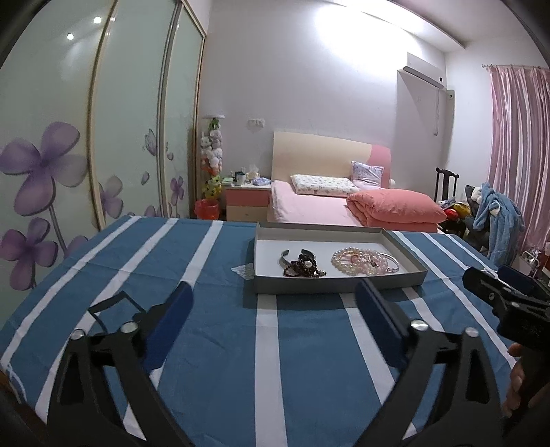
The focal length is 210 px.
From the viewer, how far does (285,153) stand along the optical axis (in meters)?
2.27

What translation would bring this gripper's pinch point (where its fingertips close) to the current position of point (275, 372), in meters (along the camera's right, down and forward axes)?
(0.001, 0.129, 0.061)

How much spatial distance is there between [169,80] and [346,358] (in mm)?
1939

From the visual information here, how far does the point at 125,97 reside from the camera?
83.1 centimetres

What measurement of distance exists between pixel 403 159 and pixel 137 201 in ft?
9.95

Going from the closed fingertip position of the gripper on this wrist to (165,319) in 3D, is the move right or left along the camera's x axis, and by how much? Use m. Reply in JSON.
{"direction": "left", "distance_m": 0.045}

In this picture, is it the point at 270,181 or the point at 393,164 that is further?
the point at 393,164

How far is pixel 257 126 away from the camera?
2211 mm

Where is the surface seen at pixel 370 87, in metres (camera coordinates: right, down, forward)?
(1.202, -1.696, 2.061)

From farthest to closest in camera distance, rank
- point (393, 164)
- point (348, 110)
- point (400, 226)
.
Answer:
point (393, 164) > point (348, 110) > point (400, 226)

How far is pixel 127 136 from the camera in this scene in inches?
37.64

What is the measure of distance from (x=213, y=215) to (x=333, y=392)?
2.06m

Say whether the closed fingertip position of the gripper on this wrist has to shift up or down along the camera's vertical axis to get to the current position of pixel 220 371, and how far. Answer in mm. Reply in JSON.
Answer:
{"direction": "down", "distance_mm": 127}

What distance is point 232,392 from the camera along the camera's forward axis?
162 mm

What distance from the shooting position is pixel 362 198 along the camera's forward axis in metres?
1.50

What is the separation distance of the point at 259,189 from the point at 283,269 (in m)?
1.79

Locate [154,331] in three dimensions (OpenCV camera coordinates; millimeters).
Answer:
(-45, 41, 63)

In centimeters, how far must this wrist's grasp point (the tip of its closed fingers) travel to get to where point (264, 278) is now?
17.8

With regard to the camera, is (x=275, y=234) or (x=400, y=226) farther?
(x=400, y=226)

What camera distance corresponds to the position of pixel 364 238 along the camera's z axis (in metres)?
0.51

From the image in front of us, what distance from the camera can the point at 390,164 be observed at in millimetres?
2353

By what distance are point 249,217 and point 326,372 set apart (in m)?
2.07

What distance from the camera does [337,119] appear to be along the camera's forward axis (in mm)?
2220

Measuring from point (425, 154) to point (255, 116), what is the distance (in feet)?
7.96

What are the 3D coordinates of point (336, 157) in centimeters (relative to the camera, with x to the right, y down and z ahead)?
(71.4, -76.1, 231.1)

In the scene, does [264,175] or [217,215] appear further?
[264,175]

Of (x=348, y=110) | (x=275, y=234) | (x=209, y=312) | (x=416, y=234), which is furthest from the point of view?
(x=348, y=110)
